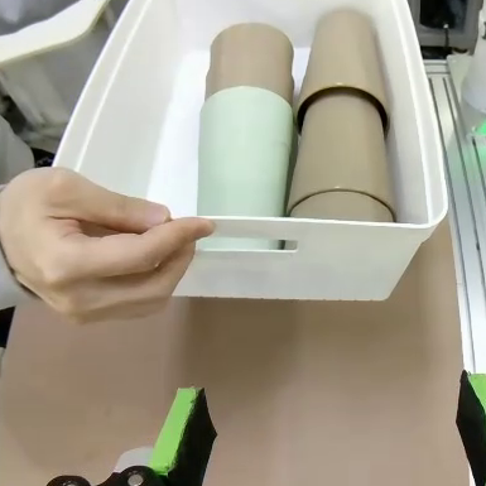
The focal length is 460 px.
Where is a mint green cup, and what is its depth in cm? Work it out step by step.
Pixel: (245, 120)
Edge pixels: (200, 150), (289, 152)
Apparent size = √((289 − 200)² + (152 − 150)²) = 89 px
True size ≈ 7.1 cm
Distance = focal length × true size / apparent size = 460 × 7.1 / 89 = 36.7 cm
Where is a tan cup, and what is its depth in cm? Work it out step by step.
Pixel: (341, 152)
Edge pixels: (298, 152), (385, 154)
Apparent size = √((385 − 298)² + (154 − 152)²) = 87 px
True size ≈ 6.5 cm
Distance = focal length × true size / apparent size = 460 × 6.5 / 87 = 34.4 cm
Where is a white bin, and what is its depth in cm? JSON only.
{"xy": [130, 139], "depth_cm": 36.9}
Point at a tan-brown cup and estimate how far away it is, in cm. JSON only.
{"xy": [251, 53], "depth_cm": 38.5}
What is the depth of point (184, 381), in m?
0.508
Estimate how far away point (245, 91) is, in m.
0.357
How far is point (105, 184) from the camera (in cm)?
33.2
